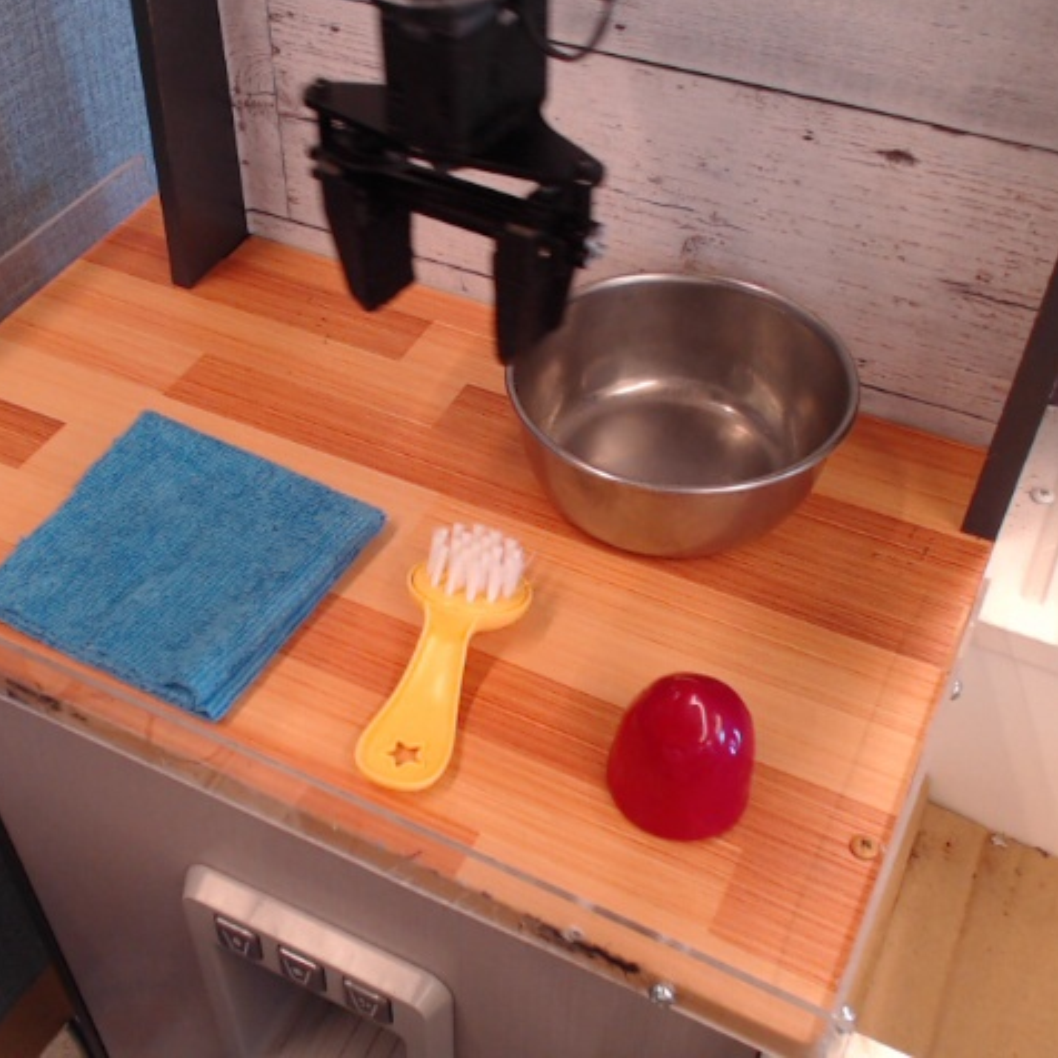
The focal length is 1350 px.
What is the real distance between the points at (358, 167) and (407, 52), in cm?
5.2
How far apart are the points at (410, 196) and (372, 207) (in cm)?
1.8
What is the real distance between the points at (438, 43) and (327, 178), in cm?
6.6
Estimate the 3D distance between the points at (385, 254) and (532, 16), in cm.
9.1
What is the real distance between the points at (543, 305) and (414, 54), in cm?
8.7
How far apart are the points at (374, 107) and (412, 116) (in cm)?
2.6
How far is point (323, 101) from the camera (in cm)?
40.6
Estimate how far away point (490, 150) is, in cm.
38.0
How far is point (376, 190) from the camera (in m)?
0.41
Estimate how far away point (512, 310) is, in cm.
39.8
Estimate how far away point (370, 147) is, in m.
0.41
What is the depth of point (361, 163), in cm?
41.4
